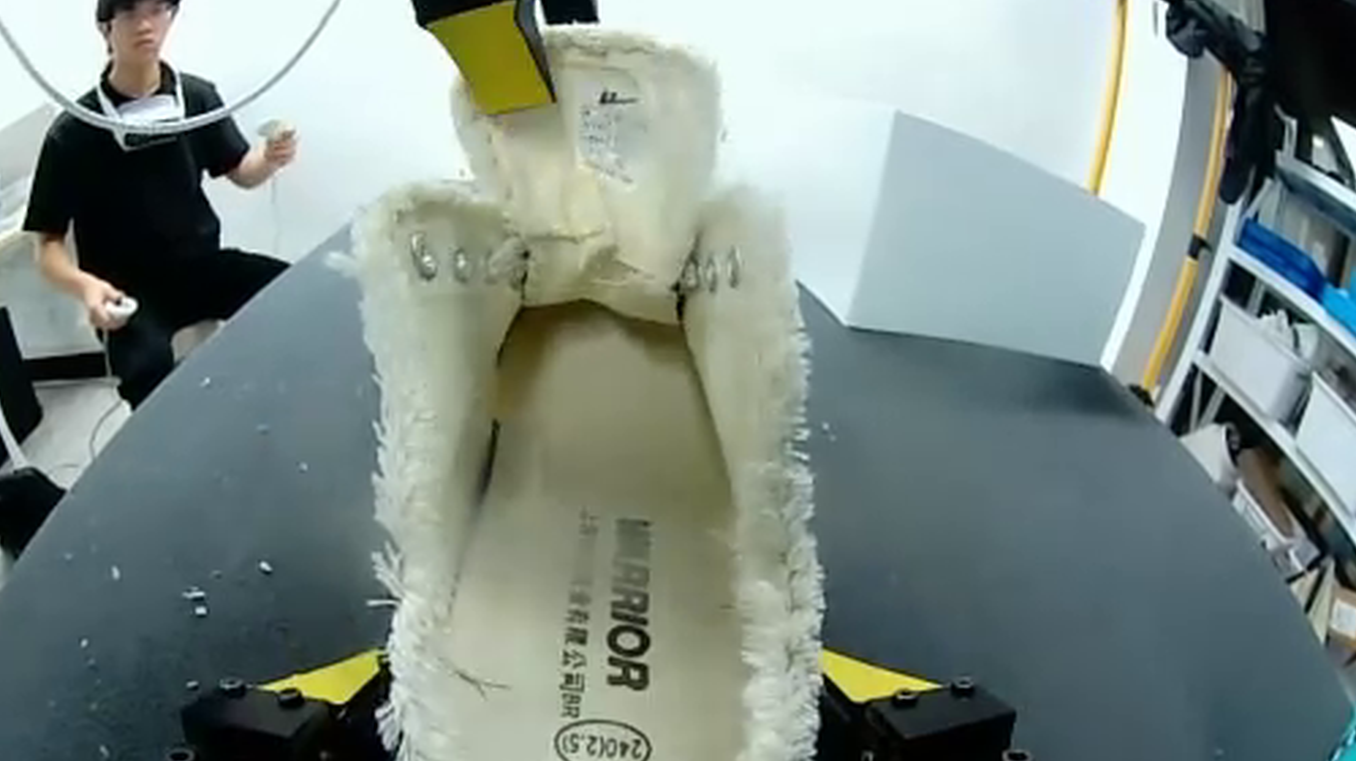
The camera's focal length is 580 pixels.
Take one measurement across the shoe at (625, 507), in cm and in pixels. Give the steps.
Actual size: about 7.8 cm
Edge pixels: (382, 524), (808, 496)
Size in pixels = sqrt((808 - 382)^2 + (524 - 496)^2) = 427 px
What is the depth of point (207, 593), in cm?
13.6
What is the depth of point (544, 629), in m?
0.12
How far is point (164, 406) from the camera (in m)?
0.21
